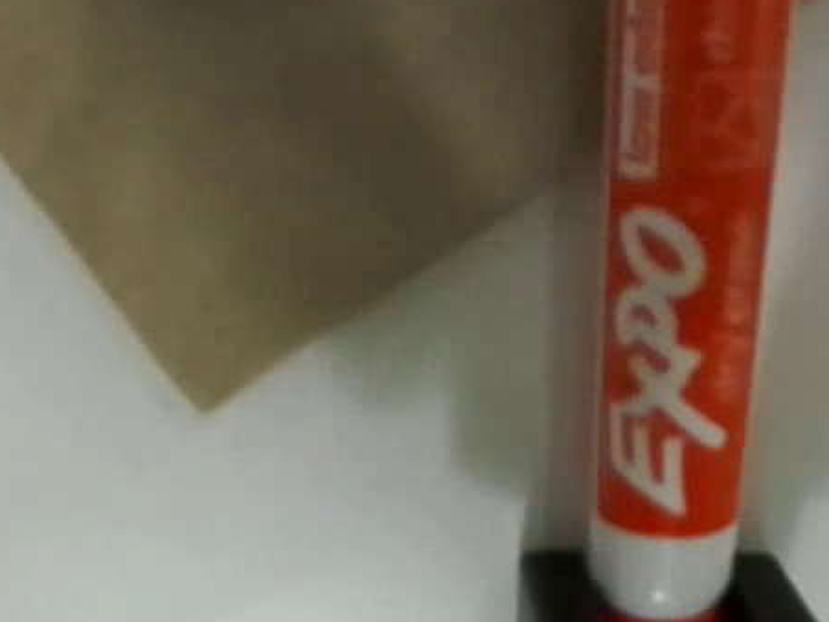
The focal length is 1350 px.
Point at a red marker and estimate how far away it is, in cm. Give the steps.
Position in the image: (657, 512)
Opposite edges: (604, 304), (760, 311)
Span in the image = √((760 - 604)² + (311 - 304)²) = 156 px
True span ≈ 1.6 cm
Distance = focal length · true span / span in the image = 1350 · 1.6 / 156 = 13.8 cm
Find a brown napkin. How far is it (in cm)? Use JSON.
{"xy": [256, 24], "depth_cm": 13.8}
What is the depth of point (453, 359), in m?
0.156
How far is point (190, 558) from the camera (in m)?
0.166
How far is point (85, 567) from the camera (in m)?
0.165
